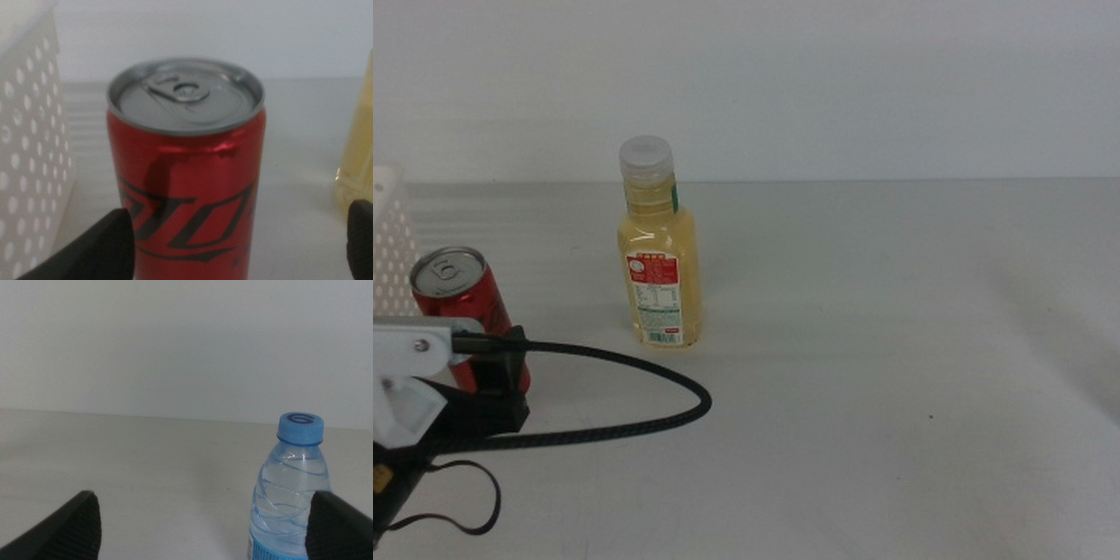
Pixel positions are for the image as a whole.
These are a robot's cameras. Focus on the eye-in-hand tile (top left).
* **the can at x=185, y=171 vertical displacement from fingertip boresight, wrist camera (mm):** 19 up
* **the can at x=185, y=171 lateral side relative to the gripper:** left
